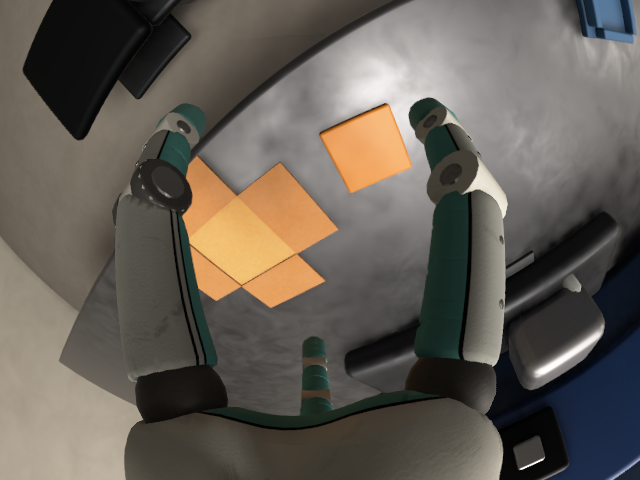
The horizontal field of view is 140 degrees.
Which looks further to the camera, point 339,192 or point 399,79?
point 339,192

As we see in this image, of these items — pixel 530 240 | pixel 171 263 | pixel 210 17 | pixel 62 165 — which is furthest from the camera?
pixel 62 165

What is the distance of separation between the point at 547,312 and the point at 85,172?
6.338 feet

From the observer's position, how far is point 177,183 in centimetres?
6.1

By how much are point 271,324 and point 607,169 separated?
0.644 metres

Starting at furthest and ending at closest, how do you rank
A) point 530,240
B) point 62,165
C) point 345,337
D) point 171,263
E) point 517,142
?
1. point 62,165
2. point 345,337
3. point 530,240
4. point 517,142
5. point 171,263

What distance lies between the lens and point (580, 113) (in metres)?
0.189

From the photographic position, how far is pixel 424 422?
0.027 m

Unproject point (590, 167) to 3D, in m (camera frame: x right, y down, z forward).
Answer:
(0.414, -0.111, 0.234)

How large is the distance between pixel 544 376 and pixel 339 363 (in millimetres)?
406

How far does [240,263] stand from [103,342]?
0.597 m

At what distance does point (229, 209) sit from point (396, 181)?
0.182 meters

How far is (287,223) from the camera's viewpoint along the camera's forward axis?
28.5cm

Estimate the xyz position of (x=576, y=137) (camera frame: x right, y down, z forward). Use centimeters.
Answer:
(34.5, -13.8, 21.0)

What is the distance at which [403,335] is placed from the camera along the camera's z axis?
41.9 centimetres

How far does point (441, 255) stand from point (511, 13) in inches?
11.53

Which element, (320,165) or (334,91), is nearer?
(334,91)

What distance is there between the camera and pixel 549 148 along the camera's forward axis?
0.226 metres

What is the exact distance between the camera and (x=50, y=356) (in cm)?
139.9

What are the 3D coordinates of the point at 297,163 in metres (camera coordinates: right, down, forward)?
(-0.022, -0.075, 0.248)

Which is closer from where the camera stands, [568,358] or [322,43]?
[322,43]

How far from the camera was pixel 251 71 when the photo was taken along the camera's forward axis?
85.8 centimetres

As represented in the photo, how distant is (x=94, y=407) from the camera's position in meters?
1.545
